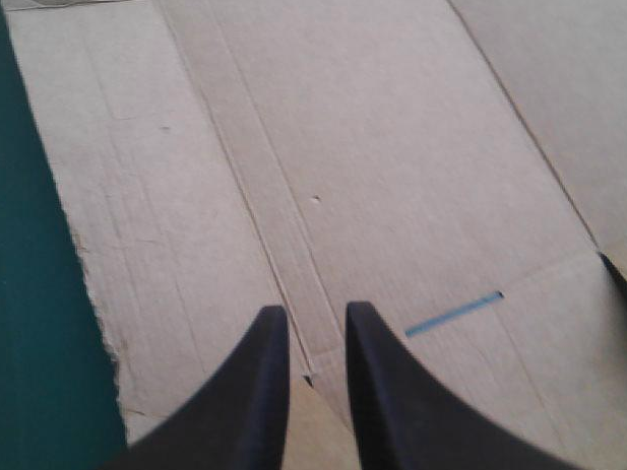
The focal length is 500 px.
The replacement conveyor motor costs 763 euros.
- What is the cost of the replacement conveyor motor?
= The replacement conveyor motor costs 763 euros.
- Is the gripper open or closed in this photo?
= The gripper is open, with a gap between its two fingers.
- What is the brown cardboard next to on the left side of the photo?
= The cardboard is next to a dark teal surface.
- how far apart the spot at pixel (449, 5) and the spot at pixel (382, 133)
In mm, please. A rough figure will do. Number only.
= 102
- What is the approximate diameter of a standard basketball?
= About 24 centimetres
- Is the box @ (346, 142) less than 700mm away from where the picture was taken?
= yes
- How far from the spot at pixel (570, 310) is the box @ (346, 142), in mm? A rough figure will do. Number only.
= 159
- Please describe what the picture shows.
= The picture shows creased brown cardboard with a narrow blue strip on it, a dark teal area along the left side, and two dark gripper fingers at the bottom.
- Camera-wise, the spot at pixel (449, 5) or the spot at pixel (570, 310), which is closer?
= spot at pixel (570, 310)
